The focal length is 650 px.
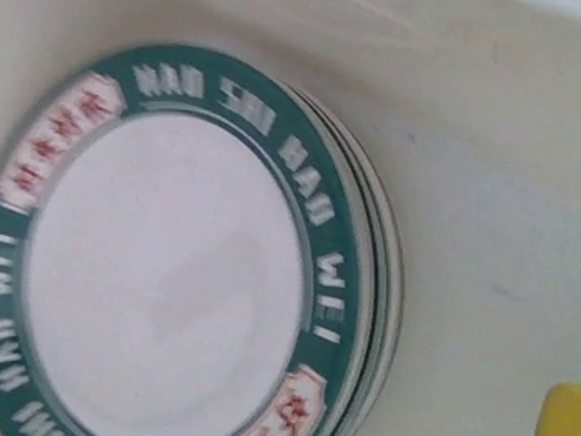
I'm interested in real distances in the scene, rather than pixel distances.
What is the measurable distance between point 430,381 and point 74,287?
0.494 feet

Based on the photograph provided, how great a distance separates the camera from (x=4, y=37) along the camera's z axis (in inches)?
9.55

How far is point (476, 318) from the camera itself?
0.802 feet

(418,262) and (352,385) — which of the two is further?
(418,262)

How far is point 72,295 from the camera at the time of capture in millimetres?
278

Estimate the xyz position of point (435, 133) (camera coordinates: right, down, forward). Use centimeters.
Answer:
(5.5, -3.3, 25.8)

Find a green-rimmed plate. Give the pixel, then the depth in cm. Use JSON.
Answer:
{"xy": [173, 310], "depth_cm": 25.8}

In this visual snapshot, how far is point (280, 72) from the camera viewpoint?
0.285 meters

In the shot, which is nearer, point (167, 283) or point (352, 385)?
point (352, 385)

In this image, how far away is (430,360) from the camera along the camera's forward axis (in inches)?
9.85

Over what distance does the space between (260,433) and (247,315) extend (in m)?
0.041

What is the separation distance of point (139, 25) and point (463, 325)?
17.8 cm

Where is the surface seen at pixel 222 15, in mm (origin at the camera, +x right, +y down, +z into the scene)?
(-28, -83, 261)

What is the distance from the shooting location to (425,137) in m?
0.259

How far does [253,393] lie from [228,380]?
0.043 feet

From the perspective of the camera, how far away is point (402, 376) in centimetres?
25.4

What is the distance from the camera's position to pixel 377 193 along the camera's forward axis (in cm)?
23.3

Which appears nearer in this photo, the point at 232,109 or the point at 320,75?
the point at 232,109
